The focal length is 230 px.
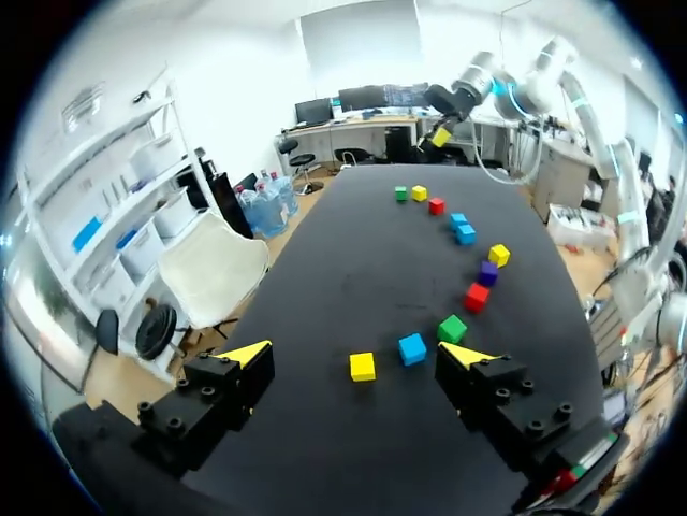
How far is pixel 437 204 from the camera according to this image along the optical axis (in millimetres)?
530

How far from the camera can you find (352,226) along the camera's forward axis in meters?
0.562

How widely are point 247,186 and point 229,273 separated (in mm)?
1559

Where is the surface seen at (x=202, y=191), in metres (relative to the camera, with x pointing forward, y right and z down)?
(1.275, -1.070, -0.500)

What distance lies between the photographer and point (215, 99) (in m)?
1.527

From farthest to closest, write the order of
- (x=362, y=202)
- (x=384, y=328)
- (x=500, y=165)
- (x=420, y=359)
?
(x=500, y=165), (x=362, y=202), (x=384, y=328), (x=420, y=359)

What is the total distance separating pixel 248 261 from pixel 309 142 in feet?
8.994

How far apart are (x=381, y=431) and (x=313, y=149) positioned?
11.999 ft

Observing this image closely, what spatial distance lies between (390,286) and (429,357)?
0.495 ft

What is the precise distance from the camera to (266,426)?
0.786ft

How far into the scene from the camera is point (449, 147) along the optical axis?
8.385 feet

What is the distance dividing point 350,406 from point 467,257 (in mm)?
353

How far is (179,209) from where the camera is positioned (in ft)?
3.708

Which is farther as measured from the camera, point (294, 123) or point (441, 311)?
point (294, 123)

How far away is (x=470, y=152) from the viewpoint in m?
2.485

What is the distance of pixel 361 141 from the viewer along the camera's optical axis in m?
2.948

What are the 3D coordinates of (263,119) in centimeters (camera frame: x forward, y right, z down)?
(227.2, -114.4, -180.5)

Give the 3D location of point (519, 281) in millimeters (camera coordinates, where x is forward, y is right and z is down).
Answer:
(353, 320, 35)

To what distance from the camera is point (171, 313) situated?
30.17 inches

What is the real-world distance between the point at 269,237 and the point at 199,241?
99.5 cm

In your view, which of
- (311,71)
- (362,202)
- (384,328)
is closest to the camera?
(384,328)

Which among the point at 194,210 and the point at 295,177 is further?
the point at 295,177

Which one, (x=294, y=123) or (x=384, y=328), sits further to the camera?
(x=294, y=123)
